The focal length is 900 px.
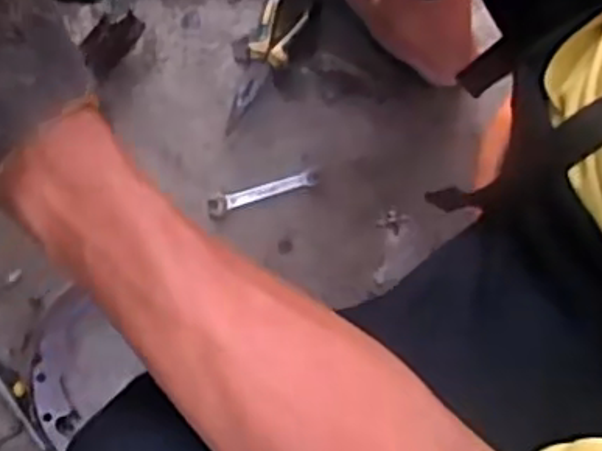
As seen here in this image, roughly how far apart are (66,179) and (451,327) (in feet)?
0.794

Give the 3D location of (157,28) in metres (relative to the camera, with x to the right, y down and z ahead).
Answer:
(-0.151, -0.208, 0.939)

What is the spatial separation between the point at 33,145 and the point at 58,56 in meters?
0.045

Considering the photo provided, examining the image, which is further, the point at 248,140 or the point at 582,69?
the point at 248,140

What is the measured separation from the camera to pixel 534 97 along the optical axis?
55.2 centimetres

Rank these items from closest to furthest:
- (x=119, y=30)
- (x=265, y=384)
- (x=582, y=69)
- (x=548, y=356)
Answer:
(x=265, y=384), (x=548, y=356), (x=582, y=69), (x=119, y=30)

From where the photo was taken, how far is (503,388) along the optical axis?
504mm

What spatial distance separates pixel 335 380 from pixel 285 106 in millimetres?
570

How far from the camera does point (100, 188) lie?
15.48 inches

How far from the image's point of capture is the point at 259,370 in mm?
371

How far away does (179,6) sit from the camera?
944mm

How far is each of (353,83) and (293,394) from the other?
0.600 metres

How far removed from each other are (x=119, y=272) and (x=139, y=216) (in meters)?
0.026

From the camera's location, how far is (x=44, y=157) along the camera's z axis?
39.6cm

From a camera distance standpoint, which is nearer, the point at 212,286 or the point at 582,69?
the point at 212,286

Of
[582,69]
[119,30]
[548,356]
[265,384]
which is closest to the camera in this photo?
[265,384]

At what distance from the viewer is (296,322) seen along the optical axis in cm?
39.5

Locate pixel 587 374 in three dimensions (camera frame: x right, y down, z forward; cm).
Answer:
(14.9, 7.8, 49.6)

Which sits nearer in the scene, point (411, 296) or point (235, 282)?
point (235, 282)

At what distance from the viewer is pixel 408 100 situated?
92.6 cm

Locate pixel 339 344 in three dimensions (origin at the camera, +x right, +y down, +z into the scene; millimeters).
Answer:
(16, 51, 397)

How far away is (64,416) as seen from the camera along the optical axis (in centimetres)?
84.9

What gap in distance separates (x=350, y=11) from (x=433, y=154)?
6.63 inches
